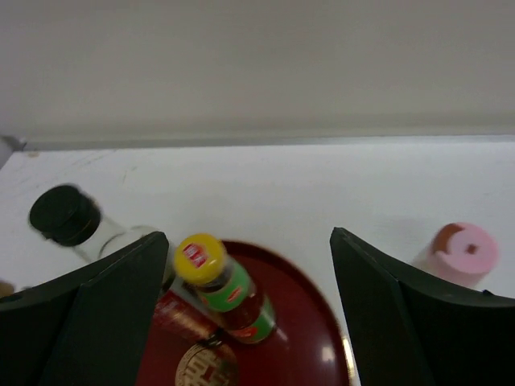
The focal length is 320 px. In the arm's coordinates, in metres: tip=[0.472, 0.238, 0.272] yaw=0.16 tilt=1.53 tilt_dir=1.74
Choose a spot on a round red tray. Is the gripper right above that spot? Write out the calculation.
Round red tray: at (302, 354)
Spot straight below the gripper: (301, 347)
Offset right in the picture ≈ 0.000 m
Offset up in the picture ≈ -0.006 m
Picture right, in the arm's axes = (cos(yaw), sin(yaw)) = (cos(0.16), sin(0.16)) = (0.987, 0.159)
Picture up, in the arm's axes = (-sin(yaw), cos(yaw)) = (-0.159, 0.987)
Move = offset right × picture right + offset up × picture up = 0.000 × (0.987, 0.159) + (-0.006) × (-0.159, 0.987) = (0.001, -0.006) m
Goal = tip + move = (0.472, 0.238) + (0.001, -0.006) = (0.473, 0.232) m
Distance to move = √(0.001² + (-0.006)²) = 0.006 m
Lined up (within 0.02 m)? 0.006 < 0.02, so yes
